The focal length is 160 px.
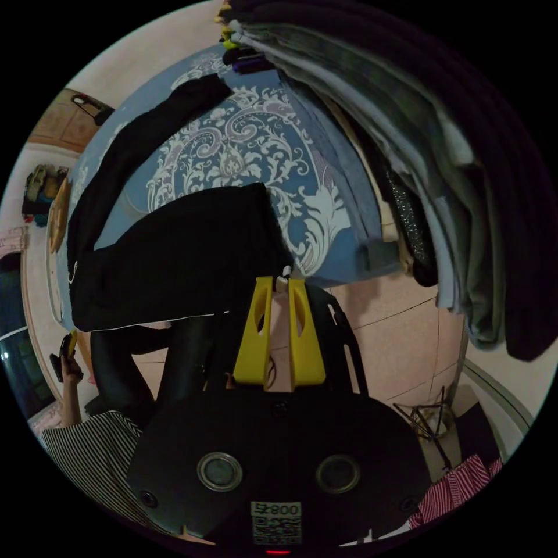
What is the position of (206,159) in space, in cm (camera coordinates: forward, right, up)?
(23.0, -13.0, 22.5)

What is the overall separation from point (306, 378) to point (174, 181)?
0.367 meters

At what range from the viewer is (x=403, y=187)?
0.308 ft

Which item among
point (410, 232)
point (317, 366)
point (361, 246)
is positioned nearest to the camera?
point (317, 366)

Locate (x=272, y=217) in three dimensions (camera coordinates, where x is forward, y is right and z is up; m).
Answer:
(0.227, -0.007, 0.097)

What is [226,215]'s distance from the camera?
0.225m

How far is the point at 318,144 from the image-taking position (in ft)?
0.580

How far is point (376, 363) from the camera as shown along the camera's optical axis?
821 mm

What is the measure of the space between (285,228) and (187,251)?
16.2cm

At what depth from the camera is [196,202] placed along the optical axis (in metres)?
0.231

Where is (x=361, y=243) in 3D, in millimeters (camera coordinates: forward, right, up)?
(198, 111, 53)

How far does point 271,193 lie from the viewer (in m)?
0.222

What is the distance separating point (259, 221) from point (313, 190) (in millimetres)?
91

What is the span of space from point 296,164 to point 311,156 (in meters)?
0.029

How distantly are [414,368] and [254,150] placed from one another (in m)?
1.357

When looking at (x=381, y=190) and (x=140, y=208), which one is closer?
(x=381, y=190)

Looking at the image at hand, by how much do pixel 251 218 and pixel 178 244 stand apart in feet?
0.454

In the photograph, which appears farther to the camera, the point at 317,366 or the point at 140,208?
the point at 140,208

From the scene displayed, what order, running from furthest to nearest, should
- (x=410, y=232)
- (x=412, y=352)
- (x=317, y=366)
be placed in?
1. (x=412, y=352)
2. (x=410, y=232)
3. (x=317, y=366)

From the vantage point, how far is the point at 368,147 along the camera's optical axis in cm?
10.6

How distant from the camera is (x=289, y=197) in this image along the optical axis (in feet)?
0.721

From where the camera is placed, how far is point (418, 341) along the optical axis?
2.512 feet

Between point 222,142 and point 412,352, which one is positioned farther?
point 412,352
